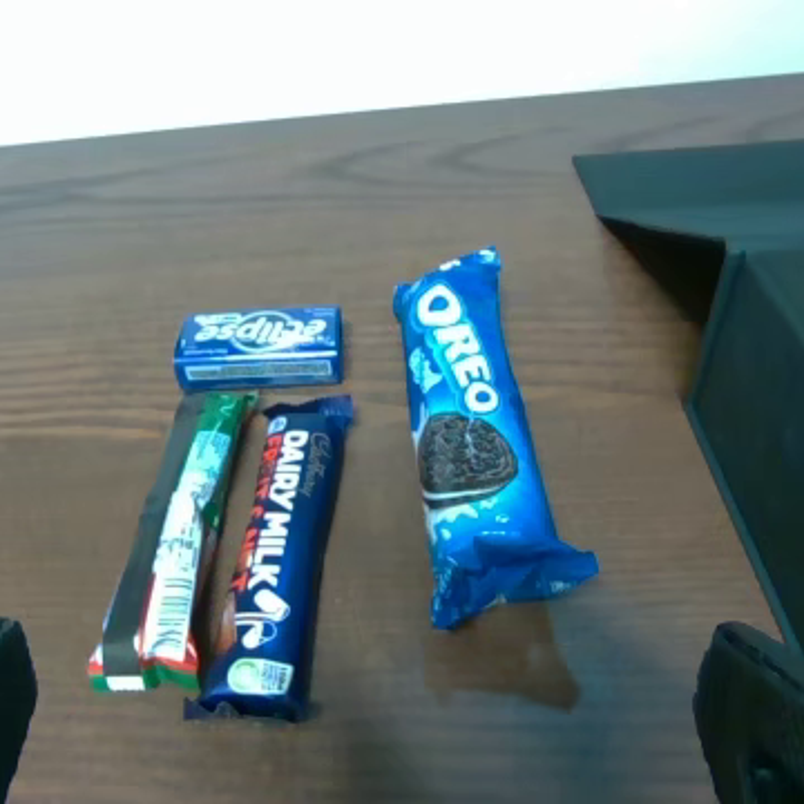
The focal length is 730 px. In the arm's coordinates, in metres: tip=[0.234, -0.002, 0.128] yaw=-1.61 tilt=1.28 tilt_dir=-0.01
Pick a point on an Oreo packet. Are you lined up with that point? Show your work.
Oreo packet: at (503, 561)
Going straight down, the gripper lands: below the image
Offset right in the image ≈ 0.038 m
Offset up in the image ≈ 0.088 m
Image right, in the arm's axes = (cos(yaw), sin(yaw)) = (cos(-1.61), sin(-1.61)) = (-0.039, -0.999)
Image up, in the arm's axes = (-sin(yaw), cos(yaw)) = (0.999, -0.039)
Move = offset right × image right + offset up × image up = 0.038 × (-0.039, -0.999) + 0.088 × (0.999, -0.039) = (0.086, -0.041) m
Goal = tip + move = (0.234, -0.002) + (0.086, -0.041) = (0.320, -0.043) m
Length of the move = √(0.086² + (-0.041)²) = 0.095 m
Lined up (within 0.02 m)? 0.095 ≥ 0.02, so no
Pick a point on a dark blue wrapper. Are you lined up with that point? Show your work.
Dark blue wrapper: at (255, 682)
Going straight down, the gripper lands: below the image
Offset right in the image ≈ -0.041 m
Offset up in the image ≈ 0.058 m
Image right, in the arm's axes = (cos(yaw), sin(yaw)) = (cos(-1.61), sin(-1.61)) = (-0.039, -0.999)
Image up, in the arm's axes = (-sin(yaw), cos(yaw)) = (0.999, -0.039)
Move = offset right × image right + offset up × image up = -0.041 × (-0.039, -0.999) + 0.058 × (0.999, -0.039) = (0.060, 0.039) m
Goal = tip + move = (0.234, -0.002) + (0.060, 0.039) = (0.294, 0.037) m
Length of the move = √(0.060² + 0.039²) = 0.072 m
Lined up (within 0.02 m)? 0.072 ≥ 0.02, so no
